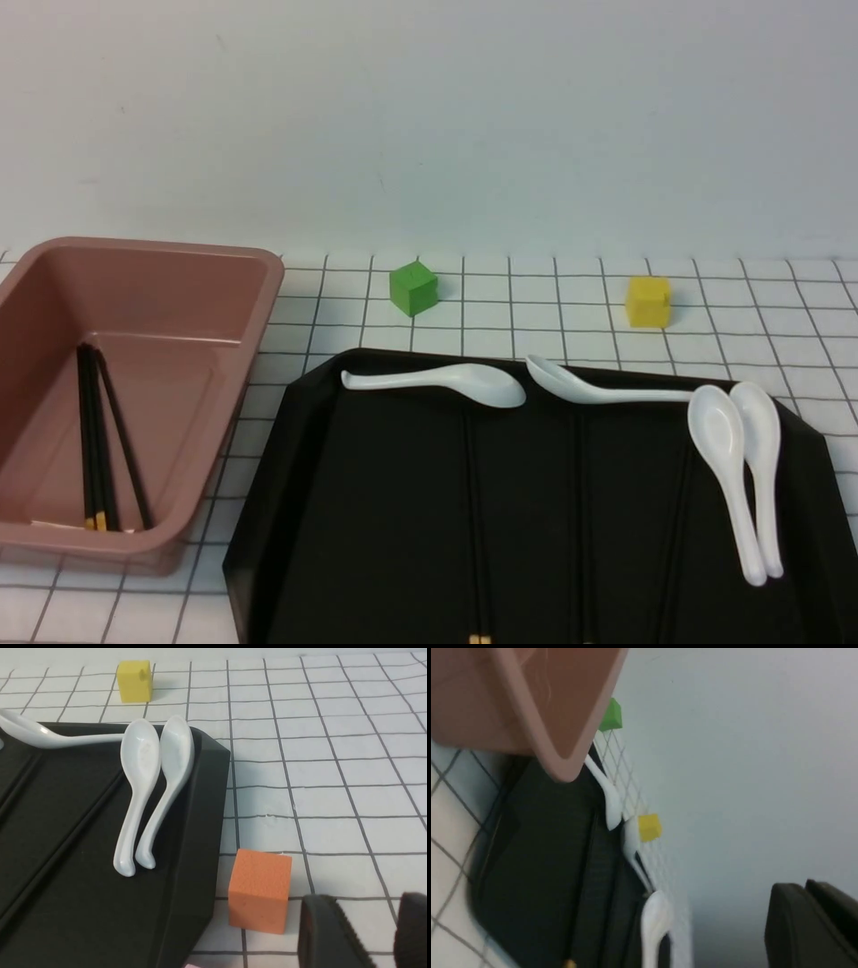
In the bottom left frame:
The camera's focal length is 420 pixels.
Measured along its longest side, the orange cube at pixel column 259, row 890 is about 5.3 cm.
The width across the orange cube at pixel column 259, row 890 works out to 3.7 cm.
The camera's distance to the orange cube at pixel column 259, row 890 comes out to 26.9 cm.
